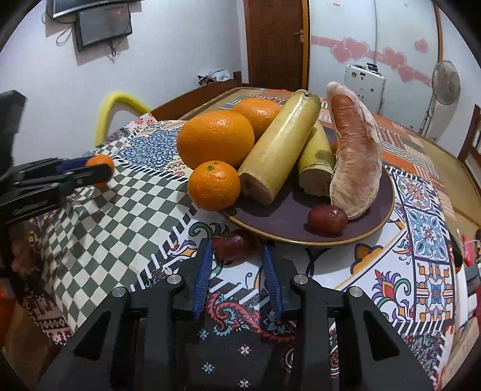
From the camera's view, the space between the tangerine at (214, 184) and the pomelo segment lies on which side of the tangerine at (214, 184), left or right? Right.
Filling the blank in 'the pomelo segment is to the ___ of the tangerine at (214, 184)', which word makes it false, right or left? Left.
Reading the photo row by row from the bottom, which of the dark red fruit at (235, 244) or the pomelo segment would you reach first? The dark red fruit.
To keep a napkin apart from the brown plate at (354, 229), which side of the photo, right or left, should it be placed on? Left.
